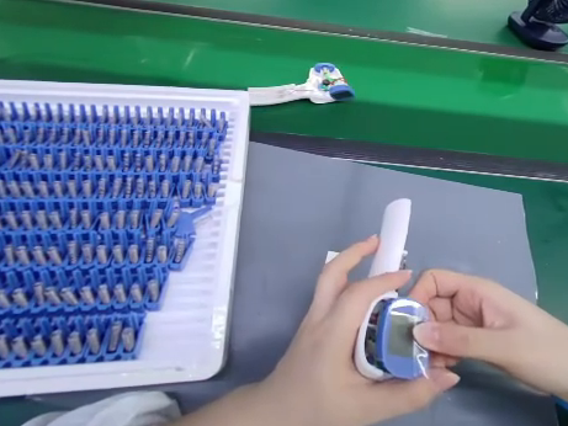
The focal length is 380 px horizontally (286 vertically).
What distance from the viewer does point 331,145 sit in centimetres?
44.7

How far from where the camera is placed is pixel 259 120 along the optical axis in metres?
0.479

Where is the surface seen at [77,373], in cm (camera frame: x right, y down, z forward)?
(-12.1, 11.9, 29.5)

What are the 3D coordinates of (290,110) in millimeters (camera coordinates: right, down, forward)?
(8, -181, 486)

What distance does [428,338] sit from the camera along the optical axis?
0.775 ft

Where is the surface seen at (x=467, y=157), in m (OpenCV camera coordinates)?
(0.226, -0.088, 0.441)

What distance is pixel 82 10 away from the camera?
70.5 centimetres

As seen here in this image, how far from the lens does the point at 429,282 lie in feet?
0.870

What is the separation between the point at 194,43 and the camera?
0.786 m

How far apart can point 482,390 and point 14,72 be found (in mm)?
1105

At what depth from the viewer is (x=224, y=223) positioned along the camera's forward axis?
344mm

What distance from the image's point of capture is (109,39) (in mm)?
771

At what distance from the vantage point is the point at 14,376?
0.297 m
